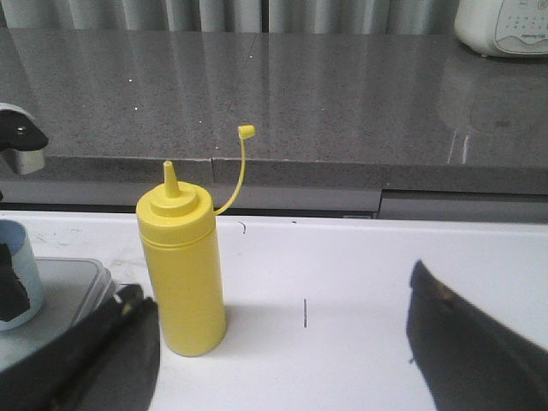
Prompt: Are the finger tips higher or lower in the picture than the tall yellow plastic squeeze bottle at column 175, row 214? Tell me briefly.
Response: The finger tips are lower in the picture.

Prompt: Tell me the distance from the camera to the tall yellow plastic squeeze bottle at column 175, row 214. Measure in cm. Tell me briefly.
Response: Around 32.3 centimetres.

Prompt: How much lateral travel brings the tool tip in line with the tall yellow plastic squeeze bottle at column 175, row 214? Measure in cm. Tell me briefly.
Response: 7.8 centimetres left.

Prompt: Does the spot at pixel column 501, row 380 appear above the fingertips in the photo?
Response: No.

